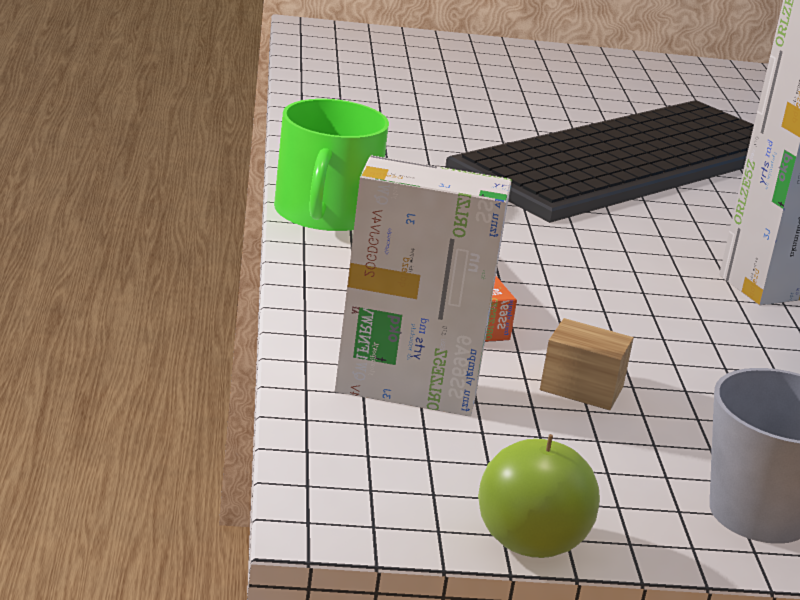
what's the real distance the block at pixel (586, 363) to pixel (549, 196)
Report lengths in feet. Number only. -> 1.0
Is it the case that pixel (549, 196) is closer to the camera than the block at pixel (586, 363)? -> no
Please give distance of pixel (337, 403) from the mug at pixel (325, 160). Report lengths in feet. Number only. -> 0.9
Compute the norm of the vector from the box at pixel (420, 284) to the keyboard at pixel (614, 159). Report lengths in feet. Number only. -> 1.6
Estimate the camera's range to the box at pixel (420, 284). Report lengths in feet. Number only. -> 3.4
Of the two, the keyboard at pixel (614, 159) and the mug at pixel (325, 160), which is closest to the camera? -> mug
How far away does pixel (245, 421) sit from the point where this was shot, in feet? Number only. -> 6.7
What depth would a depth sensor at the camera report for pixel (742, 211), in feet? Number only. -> 4.2
